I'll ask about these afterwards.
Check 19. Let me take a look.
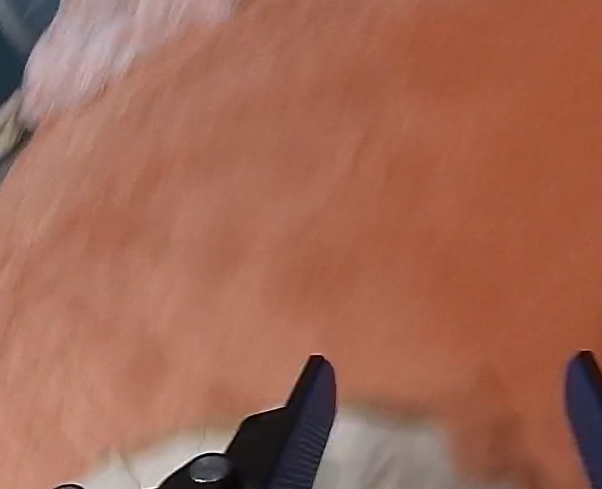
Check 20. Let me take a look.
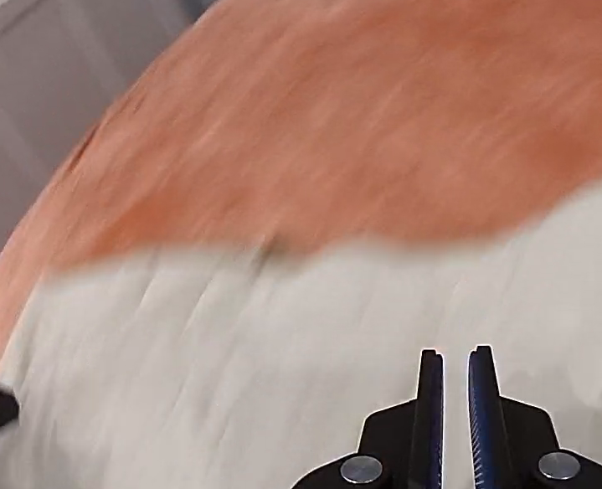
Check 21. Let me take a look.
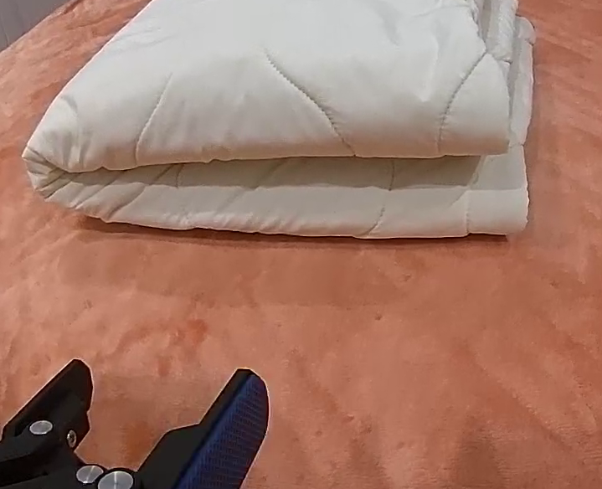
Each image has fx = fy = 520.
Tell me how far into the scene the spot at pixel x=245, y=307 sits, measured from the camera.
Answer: 0.239 metres
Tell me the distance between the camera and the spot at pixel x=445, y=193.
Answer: 0.233 metres
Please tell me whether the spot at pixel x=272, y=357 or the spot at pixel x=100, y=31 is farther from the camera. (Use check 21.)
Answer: the spot at pixel x=100, y=31
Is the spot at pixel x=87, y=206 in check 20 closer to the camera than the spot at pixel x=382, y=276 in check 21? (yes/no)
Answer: no
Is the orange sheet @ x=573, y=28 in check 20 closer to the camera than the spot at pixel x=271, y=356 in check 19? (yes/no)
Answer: no
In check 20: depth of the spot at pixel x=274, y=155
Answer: 0.440 metres
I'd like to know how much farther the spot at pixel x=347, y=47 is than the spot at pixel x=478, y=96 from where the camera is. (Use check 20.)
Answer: 0.174 metres
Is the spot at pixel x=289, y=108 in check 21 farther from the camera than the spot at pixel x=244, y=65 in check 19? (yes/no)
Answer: no
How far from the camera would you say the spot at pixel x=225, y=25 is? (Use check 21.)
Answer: 0.240 metres
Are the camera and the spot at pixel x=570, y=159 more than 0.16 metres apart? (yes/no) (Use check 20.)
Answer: yes
